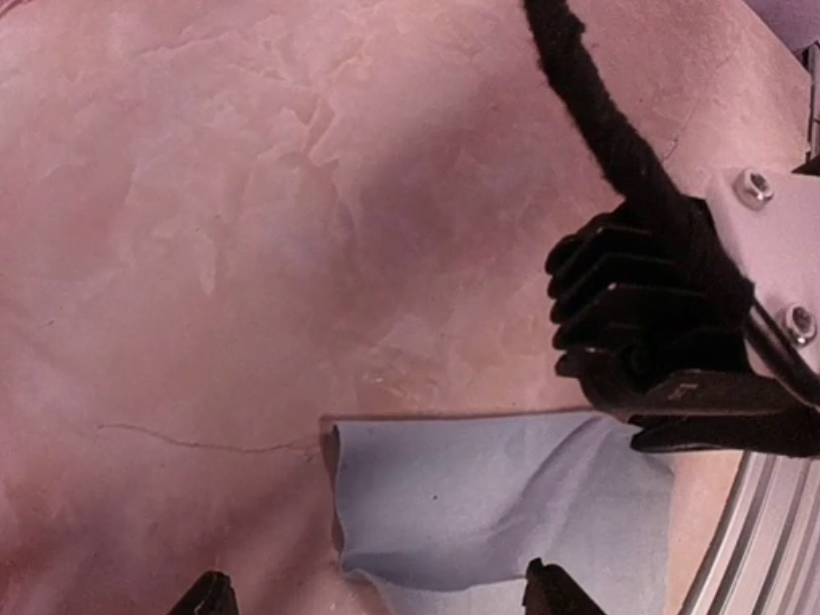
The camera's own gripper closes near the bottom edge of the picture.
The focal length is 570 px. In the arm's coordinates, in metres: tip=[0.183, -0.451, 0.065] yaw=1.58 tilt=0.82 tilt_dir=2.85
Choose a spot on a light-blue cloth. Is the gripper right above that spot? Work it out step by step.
Light-blue cloth: at (487, 515)
Going straight down, the gripper lands at: (320, 563)
Error right in the image: about 0.051 m
Error up in the image: about 0.012 m
Image right, in the arm's axes = (cos(yaw), sin(yaw)) = (cos(1.58), sin(1.58)) = (-0.009, 1.000)
Image up, in the arm's axes = (-sin(yaw), cos(yaw)) = (-1.000, -0.009)
Move = error right * image right + error up * image up = 0.051 * (-0.009, 1.000) + 0.012 * (-1.000, -0.009) = (-0.012, 0.051) m
Goal = tip + move = (0.183, -0.451) + (-0.012, 0.051) = (0.171, -0.400) m
Length of the move = sqrt((-0.012)^2 + 0.051^2) = 0.052 m
Lined up (within 0.02 m)? 0.052 >= 0.02, so no
